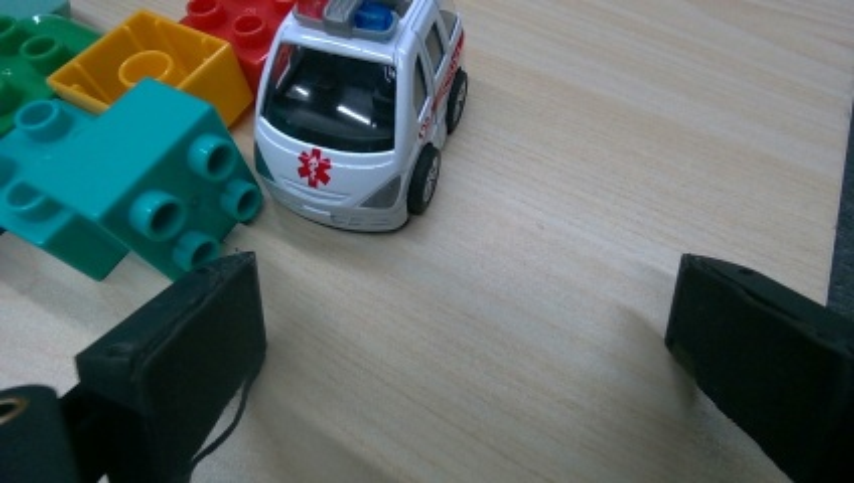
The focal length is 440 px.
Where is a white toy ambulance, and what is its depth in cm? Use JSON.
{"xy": [363, 111], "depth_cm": 9.5}
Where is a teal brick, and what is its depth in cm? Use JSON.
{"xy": [111, 176], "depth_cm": 8.2}
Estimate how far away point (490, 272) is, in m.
0.107
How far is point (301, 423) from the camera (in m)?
0.091
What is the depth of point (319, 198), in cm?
10.0
